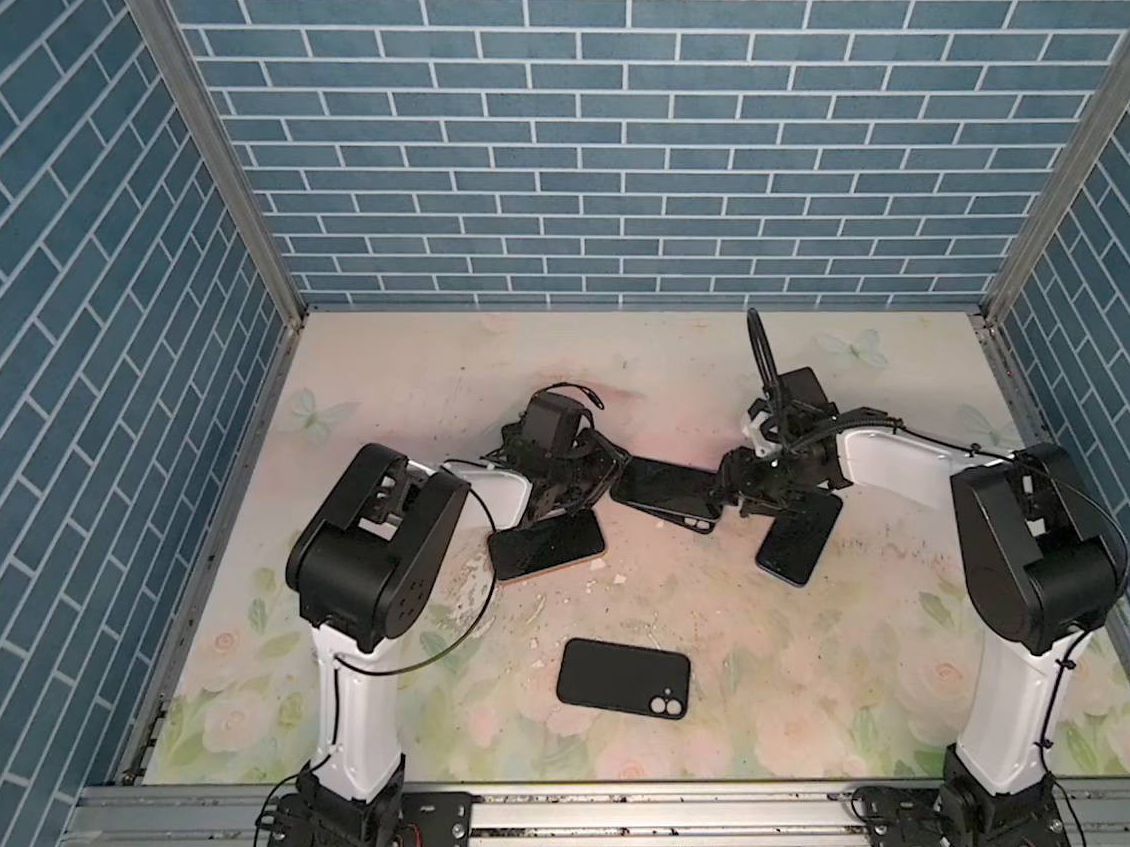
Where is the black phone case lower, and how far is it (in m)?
(597, 673), 0.854 m
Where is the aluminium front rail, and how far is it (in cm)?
(92, 836), 75.7 cm
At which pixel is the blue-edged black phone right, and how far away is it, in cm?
(789, 552), 96.7 cm
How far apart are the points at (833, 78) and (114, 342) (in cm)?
92.3
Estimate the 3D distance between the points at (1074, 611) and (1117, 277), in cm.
63.6
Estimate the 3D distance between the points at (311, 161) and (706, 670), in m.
0.867
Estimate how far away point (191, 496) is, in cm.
97.9
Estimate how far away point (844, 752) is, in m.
0.811
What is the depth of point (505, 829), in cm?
76.6
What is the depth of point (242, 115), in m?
0.994
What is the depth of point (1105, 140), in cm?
100.1
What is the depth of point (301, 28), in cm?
90.9
